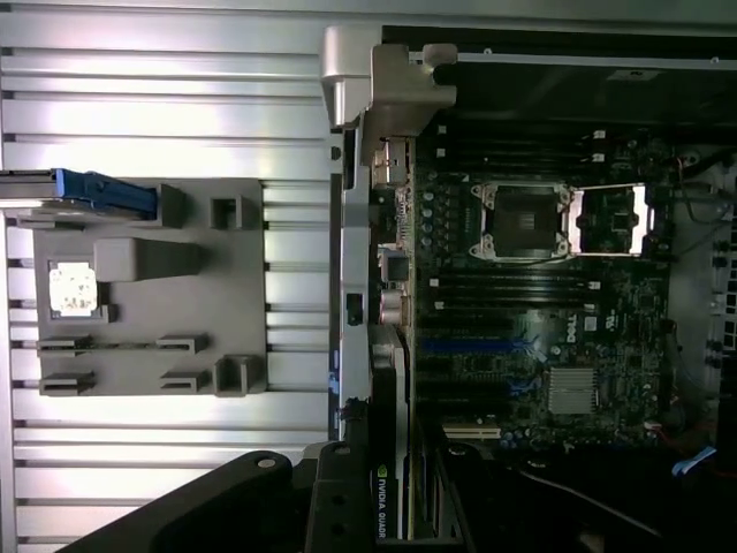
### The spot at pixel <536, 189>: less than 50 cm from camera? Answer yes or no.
yes

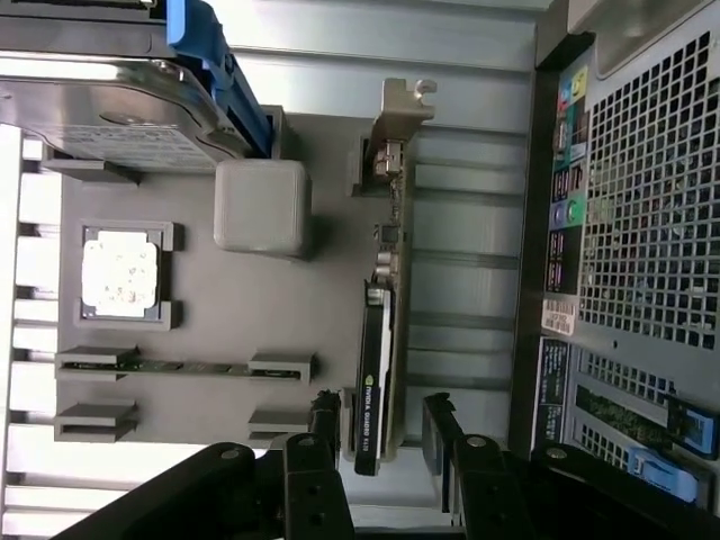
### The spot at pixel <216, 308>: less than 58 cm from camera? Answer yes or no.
yes

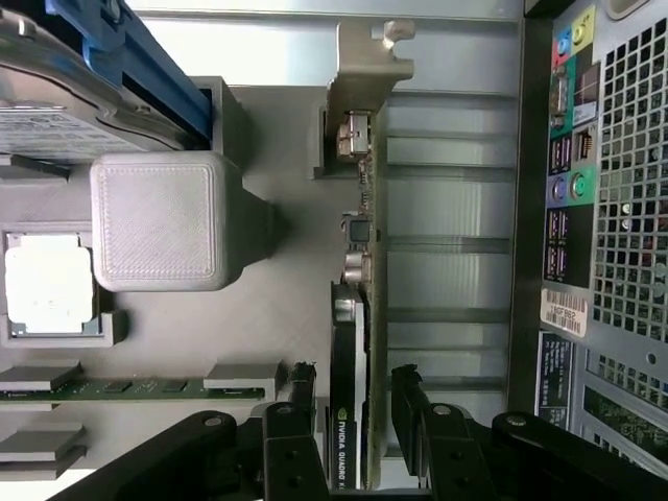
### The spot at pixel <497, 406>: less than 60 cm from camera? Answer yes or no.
yes

